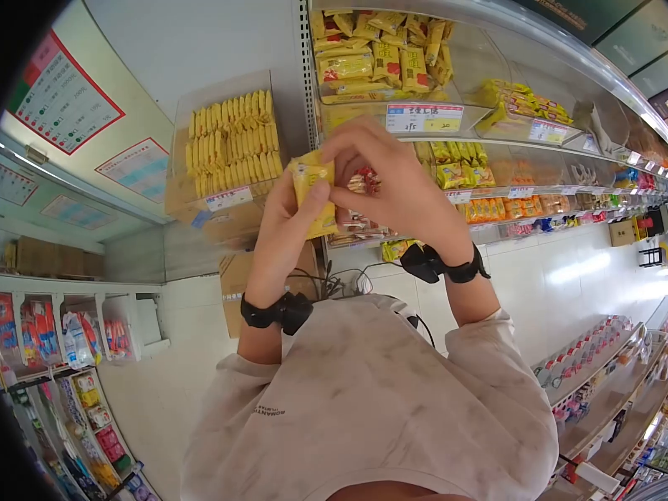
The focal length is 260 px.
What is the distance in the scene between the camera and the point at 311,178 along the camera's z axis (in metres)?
0.245

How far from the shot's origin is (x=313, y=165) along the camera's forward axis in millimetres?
242

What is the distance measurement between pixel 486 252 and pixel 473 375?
1553mm

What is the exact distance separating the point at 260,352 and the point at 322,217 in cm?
22.9

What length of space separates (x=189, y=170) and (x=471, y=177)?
2.306ft

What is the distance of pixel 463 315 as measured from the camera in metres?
0.344

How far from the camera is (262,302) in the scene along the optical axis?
31.0 cm

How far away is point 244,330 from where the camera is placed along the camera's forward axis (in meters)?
0.348

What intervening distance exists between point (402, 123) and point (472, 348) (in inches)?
11.98

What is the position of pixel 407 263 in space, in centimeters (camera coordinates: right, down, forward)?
(9.0, 1.6, 30.7)

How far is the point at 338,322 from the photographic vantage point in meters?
0.448

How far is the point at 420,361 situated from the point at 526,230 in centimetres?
131.6

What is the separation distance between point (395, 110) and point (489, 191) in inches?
20.57

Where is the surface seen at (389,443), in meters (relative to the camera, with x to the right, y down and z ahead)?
(0.042, 0.170, 0.174)

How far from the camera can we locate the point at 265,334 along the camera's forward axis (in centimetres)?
35.0

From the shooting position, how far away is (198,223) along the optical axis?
0.749 meters

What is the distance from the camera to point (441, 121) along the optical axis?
27.8 cm

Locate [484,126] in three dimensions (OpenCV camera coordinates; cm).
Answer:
(24.2, -21.1, 33.7)
